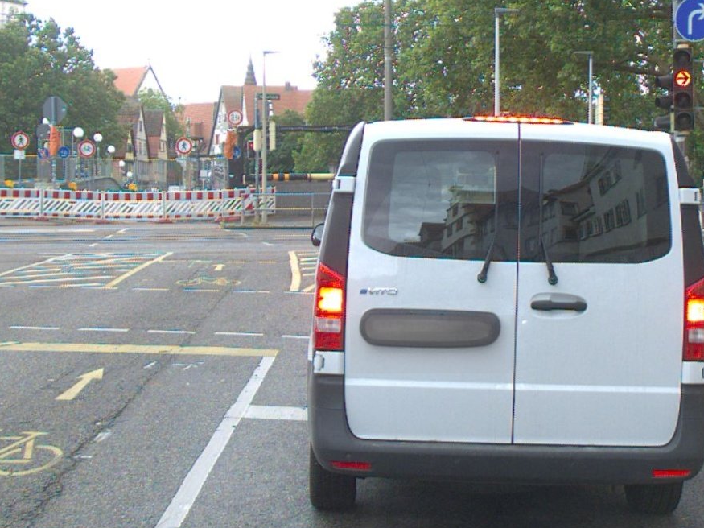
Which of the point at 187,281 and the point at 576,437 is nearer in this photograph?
the point at 576,437

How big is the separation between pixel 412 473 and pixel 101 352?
7117 mm

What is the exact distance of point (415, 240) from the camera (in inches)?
223

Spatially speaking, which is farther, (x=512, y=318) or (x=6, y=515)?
(x=6, y=515)

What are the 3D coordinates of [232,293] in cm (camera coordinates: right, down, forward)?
(-163, 39, 1817)

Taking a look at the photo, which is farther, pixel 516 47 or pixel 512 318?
pixel 516 47

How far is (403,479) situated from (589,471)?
0.80 m

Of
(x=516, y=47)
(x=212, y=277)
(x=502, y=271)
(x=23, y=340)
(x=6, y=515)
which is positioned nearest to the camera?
(x=502, y=271)

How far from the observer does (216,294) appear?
1808 cm

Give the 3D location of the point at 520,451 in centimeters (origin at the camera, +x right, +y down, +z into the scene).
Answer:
(74, 78, 568)

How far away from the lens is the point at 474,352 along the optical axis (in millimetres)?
5659

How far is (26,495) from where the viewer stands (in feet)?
22.4

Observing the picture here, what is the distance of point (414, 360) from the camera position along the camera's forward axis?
5686 millimetres

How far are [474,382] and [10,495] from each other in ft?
8.65

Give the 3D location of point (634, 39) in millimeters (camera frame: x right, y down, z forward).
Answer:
(11028, -8362, 49972)

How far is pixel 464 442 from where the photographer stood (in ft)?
18.7

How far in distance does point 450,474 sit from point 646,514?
4.23 ft

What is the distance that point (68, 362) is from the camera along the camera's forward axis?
11.6 m

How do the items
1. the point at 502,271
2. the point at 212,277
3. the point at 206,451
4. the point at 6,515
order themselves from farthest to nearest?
the point at 212,277 > the point at 206,451 > the point at 6,515 > the point at 502,271

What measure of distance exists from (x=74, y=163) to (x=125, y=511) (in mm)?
47457

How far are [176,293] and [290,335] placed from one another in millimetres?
4663

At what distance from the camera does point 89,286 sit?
18834 mm

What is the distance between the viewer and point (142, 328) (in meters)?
14.0
